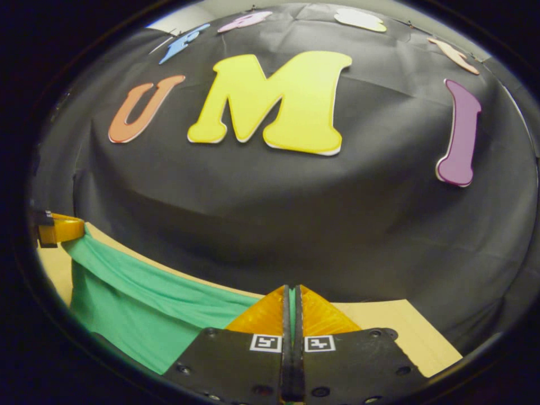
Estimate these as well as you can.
Identify the one closer to the camera: the surface at 304,305 or the surface at 217,157. The surface at 304,305
Along the viewing direction, how far away is the surface at 323,111 in centimetres? 28.3 centimeters
what is distance of the surface at 367,217 to the camera
In centimetres, please. 29.7 centimeters
What distance is there between the surface at 217,157 and the surface at 367,217 in centimetres? 32.0 centimeters
From this vantage point, how far off is the surface at 437,243 in centimetres? 25.9 centimeters
am i right that the surface at 367,185 is further from camera than the surface at 196,200 No
